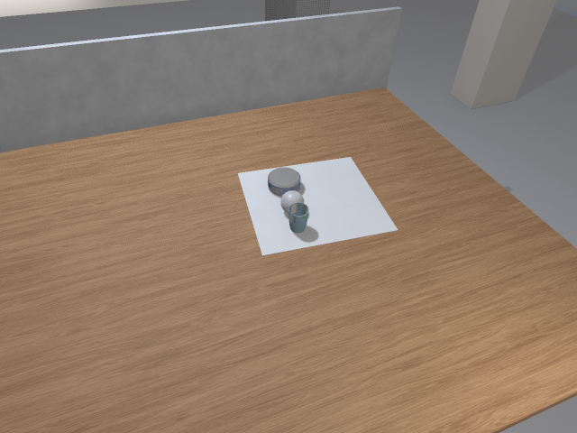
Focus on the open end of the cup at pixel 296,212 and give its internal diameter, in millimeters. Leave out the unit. 44
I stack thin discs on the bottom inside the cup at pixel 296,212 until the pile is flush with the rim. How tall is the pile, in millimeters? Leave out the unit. 55
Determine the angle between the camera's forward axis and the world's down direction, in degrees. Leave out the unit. 47
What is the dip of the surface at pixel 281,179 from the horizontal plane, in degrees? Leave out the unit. 0
